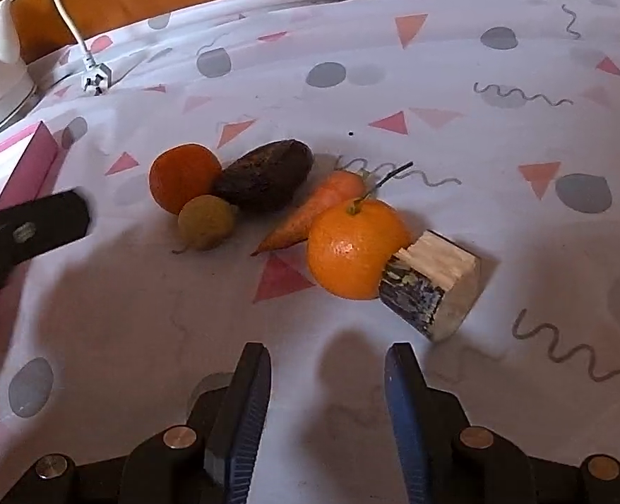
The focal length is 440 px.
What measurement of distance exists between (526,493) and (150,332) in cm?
15.6

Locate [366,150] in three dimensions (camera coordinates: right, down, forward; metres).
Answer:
(0.031, -0.056, 0.232)

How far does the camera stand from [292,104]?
0.925 feet

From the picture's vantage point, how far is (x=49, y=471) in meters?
0.065

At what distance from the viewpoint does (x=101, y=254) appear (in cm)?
21.5

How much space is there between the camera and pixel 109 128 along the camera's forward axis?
306 mm

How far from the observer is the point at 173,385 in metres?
0.154

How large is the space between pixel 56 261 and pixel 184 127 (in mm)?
132

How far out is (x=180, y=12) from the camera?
0.414 m

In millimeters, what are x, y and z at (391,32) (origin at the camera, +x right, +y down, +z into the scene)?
(60, -164, 293)

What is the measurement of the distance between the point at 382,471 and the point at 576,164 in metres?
0.175

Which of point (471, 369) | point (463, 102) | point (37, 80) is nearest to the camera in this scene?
point (471, 369)

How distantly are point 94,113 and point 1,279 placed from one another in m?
0.286

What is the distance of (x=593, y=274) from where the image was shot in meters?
0.147

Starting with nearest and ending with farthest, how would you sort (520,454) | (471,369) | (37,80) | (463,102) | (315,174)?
(520,454) → (471,369) → (315,174) → (463,102) → (37,80)

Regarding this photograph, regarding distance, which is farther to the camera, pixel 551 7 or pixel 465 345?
pixel 551 7

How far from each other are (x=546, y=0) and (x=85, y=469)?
0.465 m

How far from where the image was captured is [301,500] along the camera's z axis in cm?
11.8

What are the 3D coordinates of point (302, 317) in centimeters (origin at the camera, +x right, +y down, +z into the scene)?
(-0.3, 2.5, 16.6)

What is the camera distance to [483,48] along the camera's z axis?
0.280 metres

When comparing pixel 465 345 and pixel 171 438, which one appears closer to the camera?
pixel 171 438

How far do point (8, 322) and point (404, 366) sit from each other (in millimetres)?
210

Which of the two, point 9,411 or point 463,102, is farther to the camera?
point 463,102
